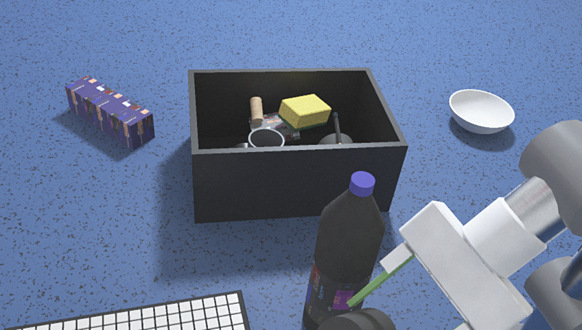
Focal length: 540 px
Operator: Compute the depth of the bowl at (480, 111) in camera coordinates. [metres] Answer in a sentence.
Robot: It's 1.355 meters away.
Operator: If you measured straight from the sponge at (304, 112) to the box at (110, 112) with a ruler, what would you get (metres)? Answer in a sentence.
Robot: It's about 0.410 meters.
Operator: From where this photo was taken, how far away is the bottle at (344, 251) (metres)? Answer in a sentence.
Robot: I'd estimate 0.706 meters.
